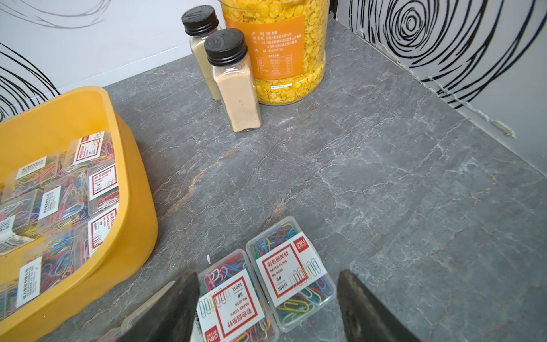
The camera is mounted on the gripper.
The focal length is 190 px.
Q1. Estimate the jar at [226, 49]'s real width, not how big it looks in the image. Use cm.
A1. 4.0 centimetres or so.

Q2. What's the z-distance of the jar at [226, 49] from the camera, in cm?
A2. The jar at [226, 49] sits about 18.4 centimetres away.

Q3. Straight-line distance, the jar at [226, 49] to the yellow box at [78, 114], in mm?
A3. approx 235 millimetres

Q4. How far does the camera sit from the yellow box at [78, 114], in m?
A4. The depth is 0.261 metres.

